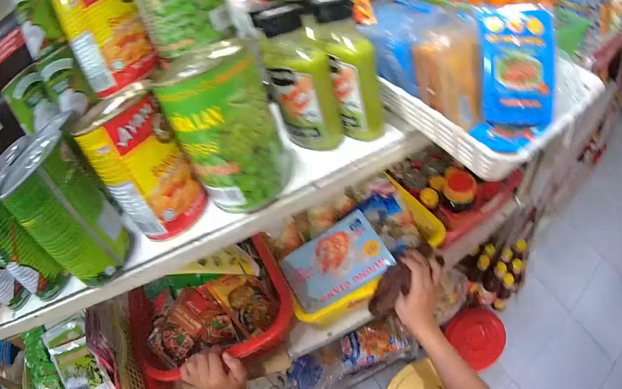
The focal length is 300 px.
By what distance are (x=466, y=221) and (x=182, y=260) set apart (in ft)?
1.647

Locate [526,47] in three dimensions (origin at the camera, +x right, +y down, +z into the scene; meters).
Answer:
(0.178, -0.114, 0.174)

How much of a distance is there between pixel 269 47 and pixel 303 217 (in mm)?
394

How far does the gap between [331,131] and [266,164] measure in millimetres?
71

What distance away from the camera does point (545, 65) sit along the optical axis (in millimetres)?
172

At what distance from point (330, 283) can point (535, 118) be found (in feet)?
1.276

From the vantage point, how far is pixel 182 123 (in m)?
0.178

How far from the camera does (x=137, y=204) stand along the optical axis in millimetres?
195

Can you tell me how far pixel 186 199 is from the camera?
218 millimetres

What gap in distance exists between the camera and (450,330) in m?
1.065

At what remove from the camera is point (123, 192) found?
7.45 inches

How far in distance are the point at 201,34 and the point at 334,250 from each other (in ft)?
1.272

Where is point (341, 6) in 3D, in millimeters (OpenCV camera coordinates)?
(24, -146, 199)

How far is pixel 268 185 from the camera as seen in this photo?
22.6 cm

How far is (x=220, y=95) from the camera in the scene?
0.559 feet

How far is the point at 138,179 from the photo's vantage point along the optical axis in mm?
184

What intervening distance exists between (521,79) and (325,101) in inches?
6.68

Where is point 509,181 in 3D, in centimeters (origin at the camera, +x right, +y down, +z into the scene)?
(46.2, -2.0, 58.8)
